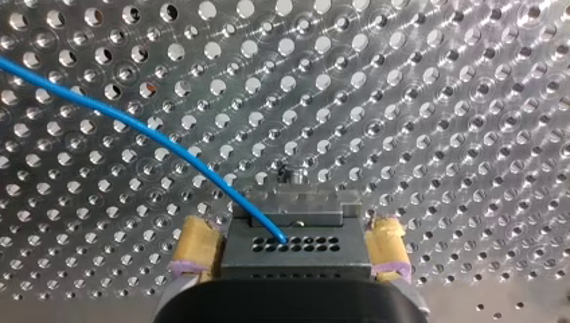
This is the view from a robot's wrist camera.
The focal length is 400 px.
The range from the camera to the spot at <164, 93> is 23 centimetres.
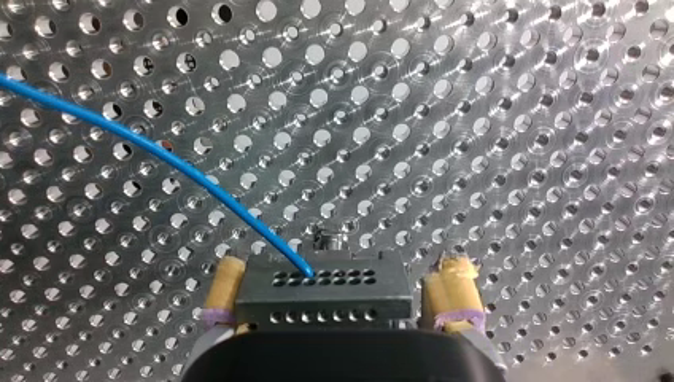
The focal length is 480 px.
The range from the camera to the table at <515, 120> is 24 centimetres.
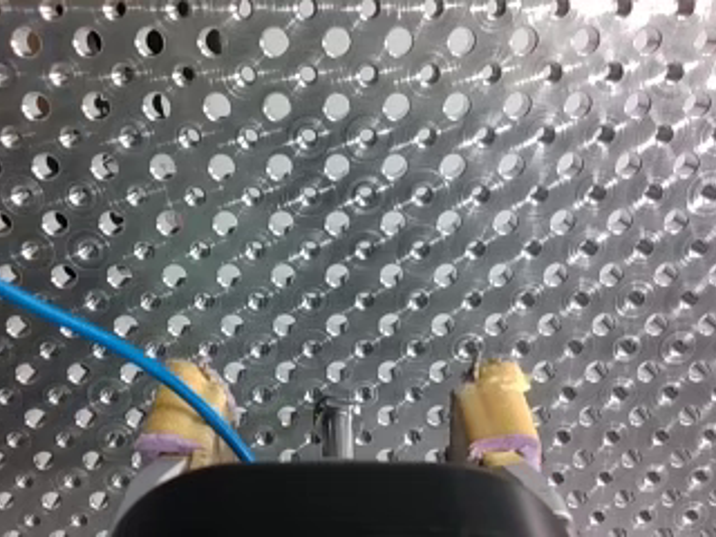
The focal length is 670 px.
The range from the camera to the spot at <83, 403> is 26 centimetres.
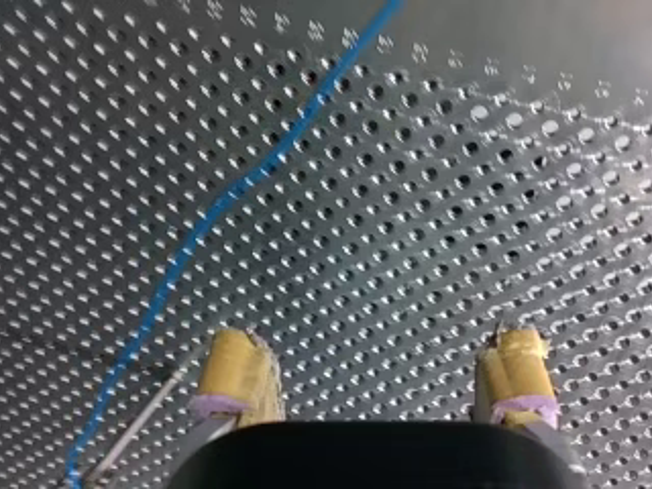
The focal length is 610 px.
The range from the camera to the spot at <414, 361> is 42 centimetres.
